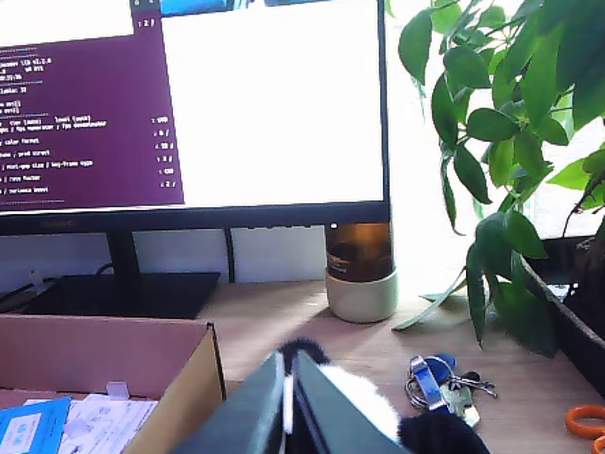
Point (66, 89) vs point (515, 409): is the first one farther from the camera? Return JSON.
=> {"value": true}
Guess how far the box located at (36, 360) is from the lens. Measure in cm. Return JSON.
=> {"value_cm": 49.2}
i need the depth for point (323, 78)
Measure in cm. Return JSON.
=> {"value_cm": 50.0}
